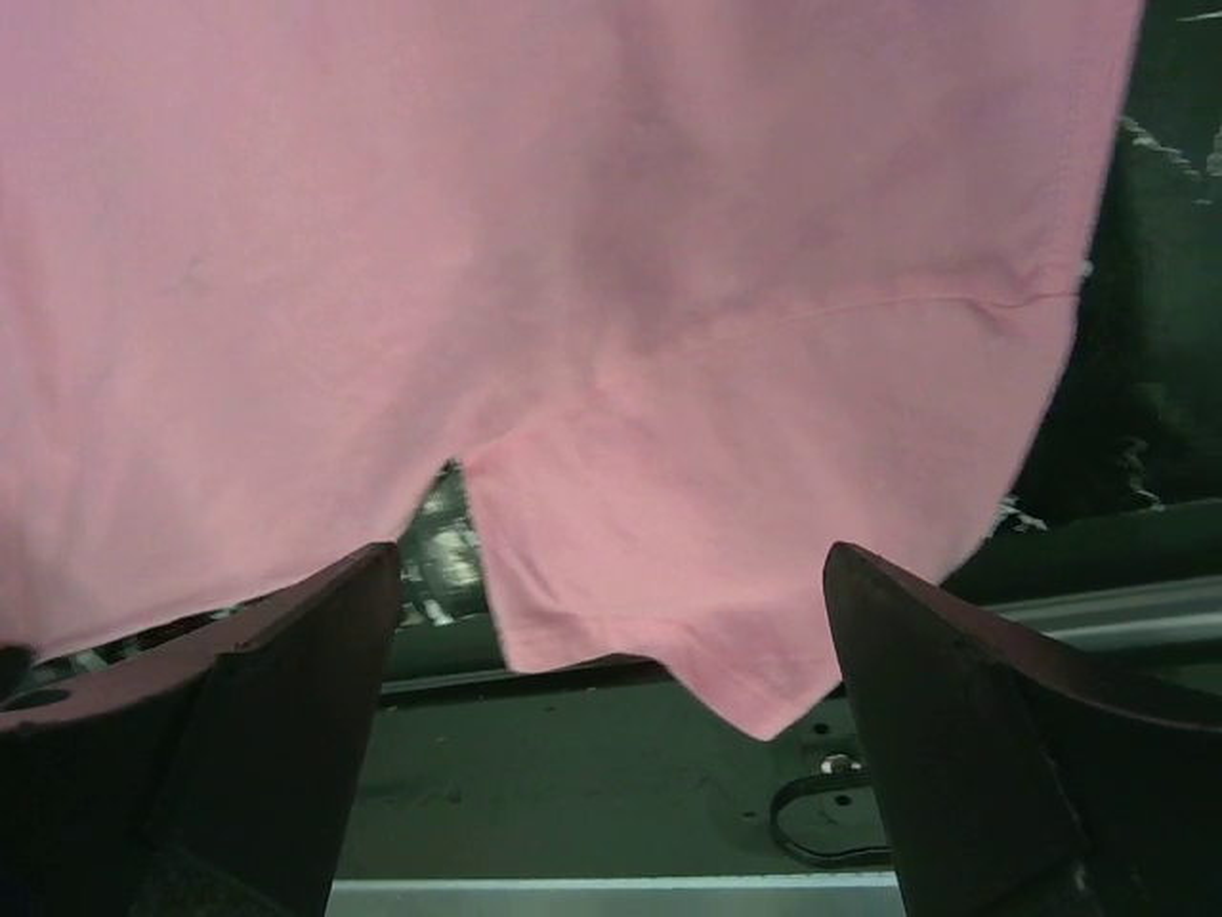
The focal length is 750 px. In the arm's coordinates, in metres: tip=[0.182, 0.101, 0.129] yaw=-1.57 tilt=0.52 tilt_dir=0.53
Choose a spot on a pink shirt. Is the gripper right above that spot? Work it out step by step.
Pink shirt: pixel (715, 272)
Going straight down, the gripper lands at: (710, 384)
Gap right in the picture ≈ 0.000 m
Gap up in the picture ≈ 0.037 m
Picture right, in the arm's axes = (cos(yaw), sin(yaw)) = (cos(-1.57), sin(-1.57)) = (0.001, -1.000)
Picture up, in the arm's axes = (-sin(yaw), cos(yaw)) = (1.000, 0.001)
Move = gap right · picture right + gap up · picture up = 0.000 · (0.001, -1.000) + 0.037 · (1.000, 0.001) = (0.037, 0.000) m
Target = tip + move = (0.182, 0.101) + (0.037, 0.000) = (0.219, 0.101) m
Distance to move = √(0.037² + 0.000²) = 0.037 m
Lined up (within 0.02 m)? 0.037 ≥ 0.02, so no
